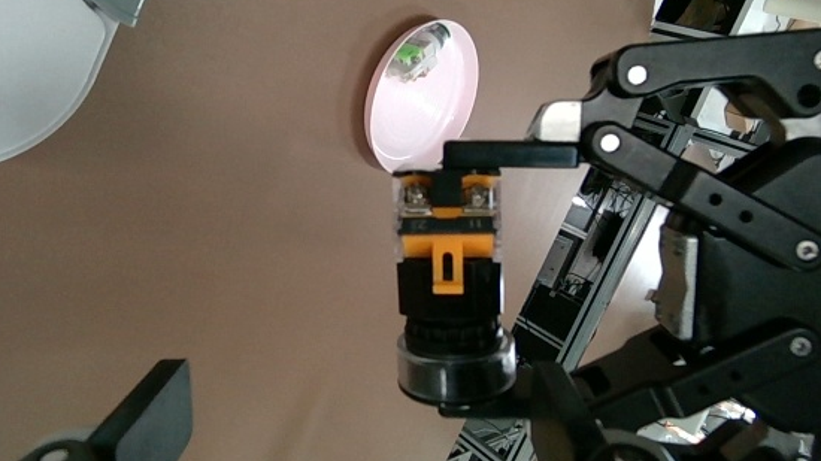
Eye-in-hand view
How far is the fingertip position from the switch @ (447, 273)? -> 0.05 meters
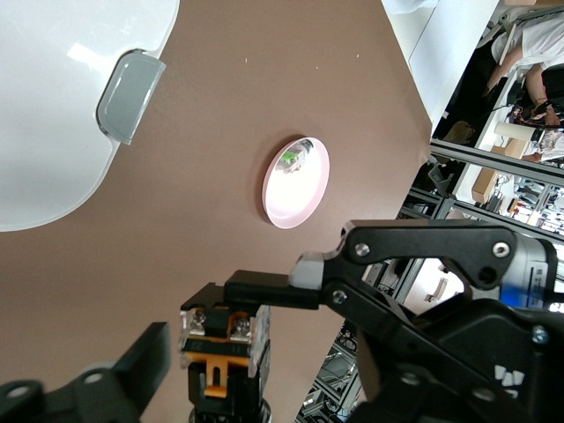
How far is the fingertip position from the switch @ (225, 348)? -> 0.04 meters
